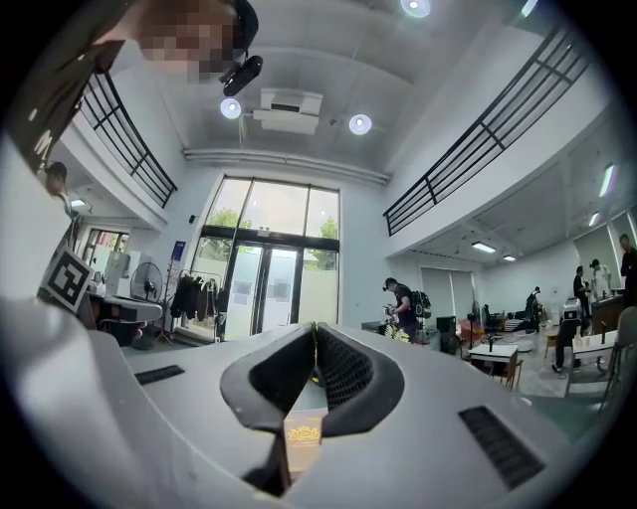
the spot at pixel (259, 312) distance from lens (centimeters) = 289
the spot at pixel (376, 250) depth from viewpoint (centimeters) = 355
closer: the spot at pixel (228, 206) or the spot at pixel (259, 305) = spot at pixel (259, 305)
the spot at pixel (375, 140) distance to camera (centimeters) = 366
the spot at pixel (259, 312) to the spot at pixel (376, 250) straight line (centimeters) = 304
